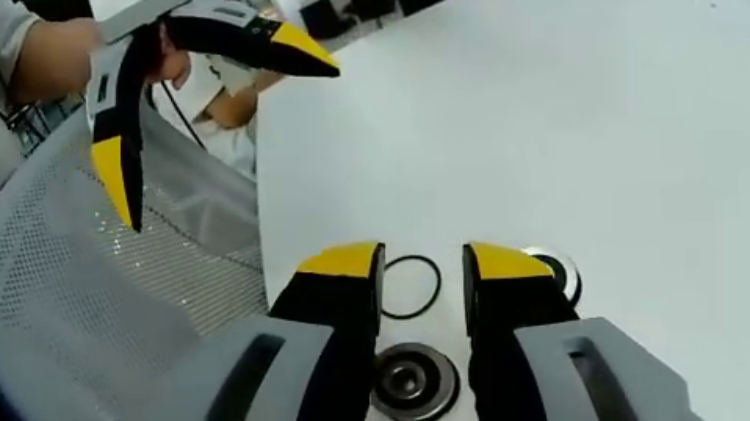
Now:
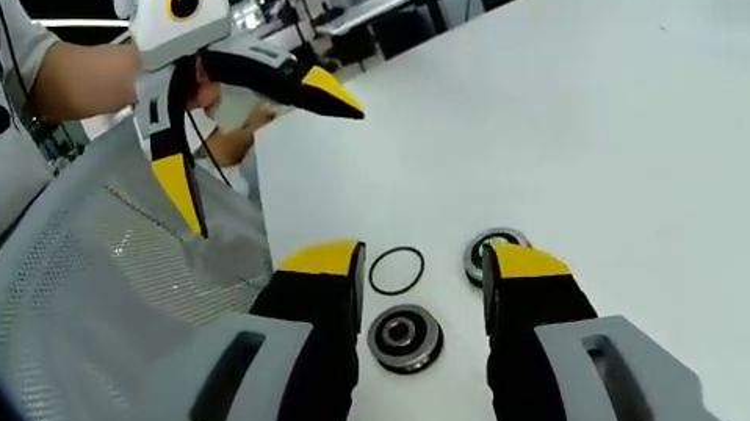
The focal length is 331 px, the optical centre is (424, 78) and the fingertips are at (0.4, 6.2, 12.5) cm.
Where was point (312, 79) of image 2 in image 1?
[282, 36]
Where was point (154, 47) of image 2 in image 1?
[110, 17]
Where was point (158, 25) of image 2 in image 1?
out of view
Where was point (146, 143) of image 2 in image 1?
[92, 123]
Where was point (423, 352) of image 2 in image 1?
[436, 406]
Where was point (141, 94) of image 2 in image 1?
[95, 70]
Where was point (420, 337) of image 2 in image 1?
[432, 388]
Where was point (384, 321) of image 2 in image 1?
[386, 362]
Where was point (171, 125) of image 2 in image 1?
[117, 104]
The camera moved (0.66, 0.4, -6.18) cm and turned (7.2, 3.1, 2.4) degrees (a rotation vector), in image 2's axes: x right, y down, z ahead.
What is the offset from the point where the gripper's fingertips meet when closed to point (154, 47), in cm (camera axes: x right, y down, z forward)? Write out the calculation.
Match in image 1: (110, 17)
Lens distortion: too large to triangulate
Estimated depth ~ 17.0 cm
Right of the camera ~ -18.5 cm
Down from the camera ~ -2.1 cm
From the fingertips = (right, down, depth) - fingertips = (-18.5, -2.1, 17.0) - (0.4, 6.2, 12.5) = (-18.9, -8.3, 4.5) cm
If I closed now, would that point be between the fingertips? no
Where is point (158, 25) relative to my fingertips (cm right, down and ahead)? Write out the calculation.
Match in image 1: out of view, so can't triangulate
Estimated depth ~ 16.9 cm
Right of the camera ~ -18.0 cm
Down from the camera ~ -3.6 cm
From the fingertips = (right, down, depth) - fingertips = (-18.0, -3.6, 16.9) - (0.4, 6.2, 12.5) = (-18.4, -9.8, 4.4) cm
If I closed now, would that point be between the fingertips? no
